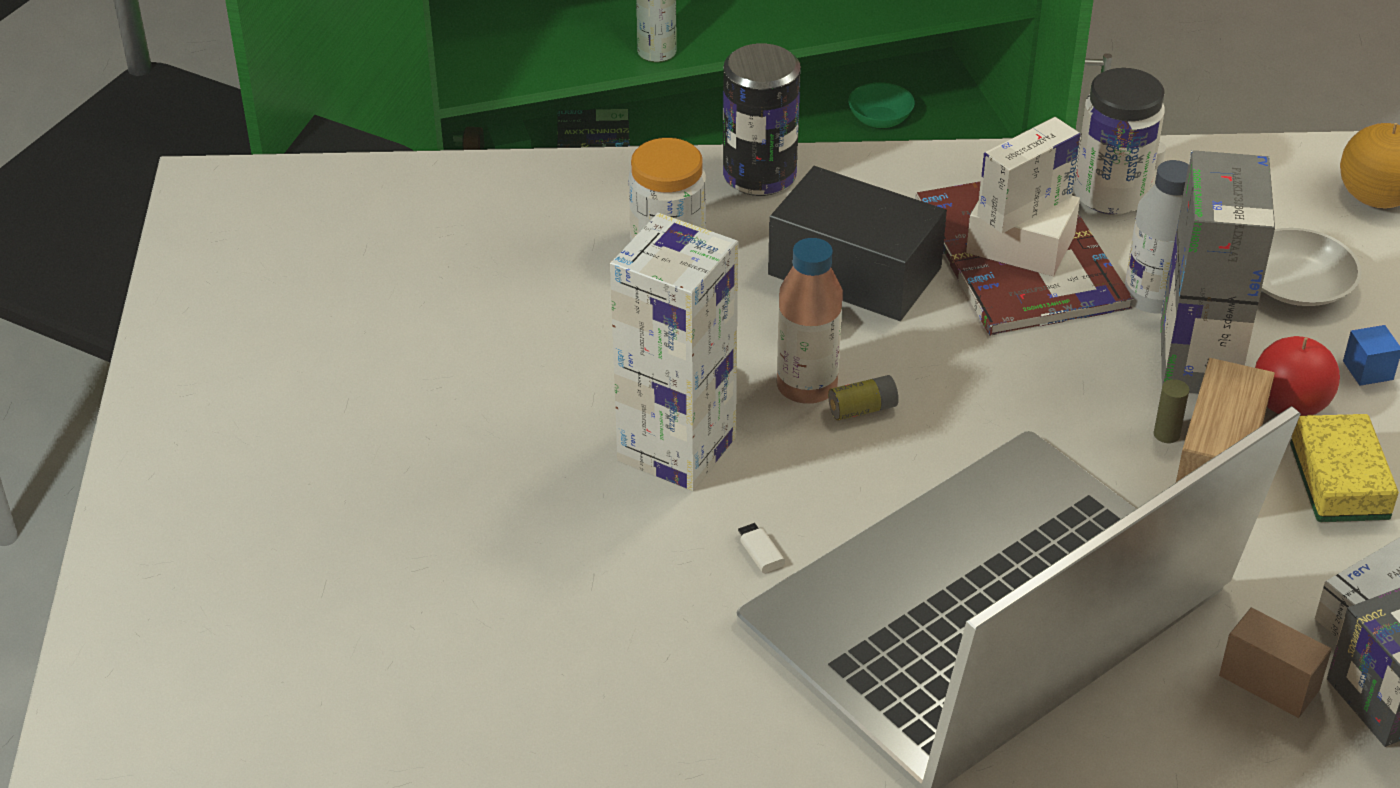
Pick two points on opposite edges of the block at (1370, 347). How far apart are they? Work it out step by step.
True size ≈ 4.4 cm
Edge pixels: (1367, 328), (1376, 382)
Apparent size = √((1376 − 1367)² + (382 − 328)²) = 55 px
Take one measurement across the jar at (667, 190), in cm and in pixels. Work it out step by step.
True size ≈ 6.3 cm
Edge pixels: (629, 190), (705, 190)
Apparent size = 705 − 629 = 76 px
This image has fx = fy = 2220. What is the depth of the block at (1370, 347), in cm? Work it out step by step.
Depth = focal length × true size ÷ apparent size = 2220 × 4.4 ÷ 55 = 177.6 cm
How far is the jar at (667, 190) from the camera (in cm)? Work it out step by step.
Depth = focal length × true size ÷ apparent size = 2220 × 6.3 ÷ 76 = 184.0 cm
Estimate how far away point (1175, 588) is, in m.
1.546
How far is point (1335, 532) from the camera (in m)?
1.667
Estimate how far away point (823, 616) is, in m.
1.591
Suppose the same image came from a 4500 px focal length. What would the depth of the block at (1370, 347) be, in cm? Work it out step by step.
Depth = focal length × true size ÷ apparent size = 4500 × 4.4 ÷ 55 = 360.0 cm
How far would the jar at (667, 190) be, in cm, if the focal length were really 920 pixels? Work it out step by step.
Depth = focal length × true size ÷ apparent size = 920 × 6.3 ÷ 76 = 76.3 cm
